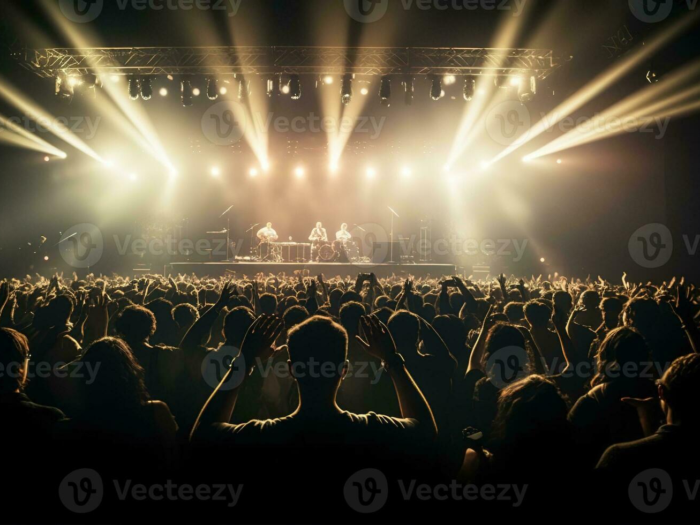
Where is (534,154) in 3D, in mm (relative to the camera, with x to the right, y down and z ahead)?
(6136, -3626, 15599)

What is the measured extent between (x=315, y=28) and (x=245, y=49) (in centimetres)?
177

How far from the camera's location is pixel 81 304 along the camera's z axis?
4.37 meters

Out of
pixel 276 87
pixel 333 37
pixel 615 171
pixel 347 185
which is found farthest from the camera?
pixel 347 185

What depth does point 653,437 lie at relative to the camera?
1.58 meters

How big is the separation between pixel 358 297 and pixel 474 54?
8950 millimetres

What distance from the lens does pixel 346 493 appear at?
161 cm

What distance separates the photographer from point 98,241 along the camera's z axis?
645 inches

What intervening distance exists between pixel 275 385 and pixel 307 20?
958 cm

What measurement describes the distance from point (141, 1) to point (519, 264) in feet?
44.9

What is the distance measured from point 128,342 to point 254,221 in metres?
19.8

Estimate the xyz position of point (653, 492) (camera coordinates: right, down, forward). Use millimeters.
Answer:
(1037, 790, 1636)

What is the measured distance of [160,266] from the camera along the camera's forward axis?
15982mm

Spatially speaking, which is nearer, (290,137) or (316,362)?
(316,362)

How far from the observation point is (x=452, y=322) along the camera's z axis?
3127mm

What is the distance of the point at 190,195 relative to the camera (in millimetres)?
20564

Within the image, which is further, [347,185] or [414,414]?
[347,185]

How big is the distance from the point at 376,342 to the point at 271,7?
32.4 ft

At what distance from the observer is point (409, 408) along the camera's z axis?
171 centimetres

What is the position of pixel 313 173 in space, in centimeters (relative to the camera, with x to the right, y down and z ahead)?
(-180, -431, 2171)

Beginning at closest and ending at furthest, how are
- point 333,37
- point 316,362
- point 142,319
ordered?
point 316,362 < point 142,319 < point 333,37

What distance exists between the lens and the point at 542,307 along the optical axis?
11.6ft

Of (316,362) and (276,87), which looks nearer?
(316,362)
